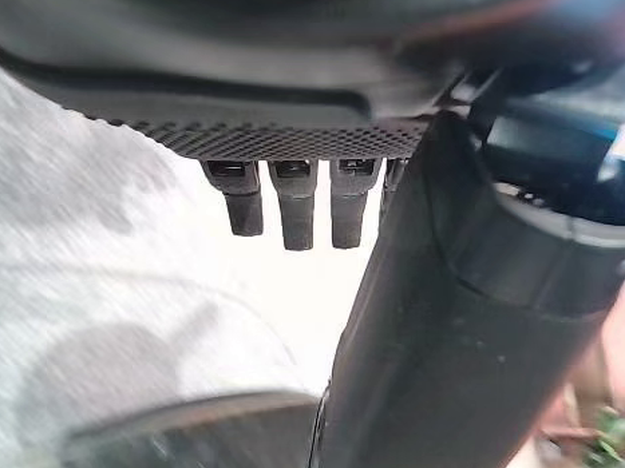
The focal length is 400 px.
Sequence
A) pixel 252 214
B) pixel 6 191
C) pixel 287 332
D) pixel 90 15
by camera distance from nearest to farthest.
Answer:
1. pixel 90 15
2. pixel 252 214
3. pixel 6 191
4. pixel 287 332

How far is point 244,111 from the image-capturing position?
0.064 metres

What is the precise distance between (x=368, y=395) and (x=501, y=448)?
0.076 ft

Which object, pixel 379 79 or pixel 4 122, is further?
pixel 4 122

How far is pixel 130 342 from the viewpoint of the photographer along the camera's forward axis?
0.541 m

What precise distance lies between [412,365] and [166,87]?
0.170 feet

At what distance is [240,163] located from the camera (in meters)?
0.127

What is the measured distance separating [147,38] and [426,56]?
0.107ft

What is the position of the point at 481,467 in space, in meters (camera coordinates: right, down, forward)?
(0.029, 0.040, 0.066)

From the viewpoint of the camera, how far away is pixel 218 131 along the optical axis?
0.253 ft

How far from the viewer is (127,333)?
541 mm

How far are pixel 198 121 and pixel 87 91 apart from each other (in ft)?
0.055

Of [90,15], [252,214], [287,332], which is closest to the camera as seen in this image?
[90,15]

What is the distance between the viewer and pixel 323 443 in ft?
0.266

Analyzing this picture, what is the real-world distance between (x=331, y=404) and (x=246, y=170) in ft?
0.266

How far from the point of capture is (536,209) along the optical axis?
0.158 ft

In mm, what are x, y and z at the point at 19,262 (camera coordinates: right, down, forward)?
(-329, 34, 465)

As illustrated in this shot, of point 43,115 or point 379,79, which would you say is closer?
point 379,79

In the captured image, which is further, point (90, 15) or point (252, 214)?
point (252, 214)

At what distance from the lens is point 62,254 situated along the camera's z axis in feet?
1.649

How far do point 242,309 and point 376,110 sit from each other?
27.37 inches

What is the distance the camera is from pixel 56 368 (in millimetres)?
463

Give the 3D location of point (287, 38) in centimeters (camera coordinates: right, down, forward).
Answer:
(-0.3, -2.2, 4.9)
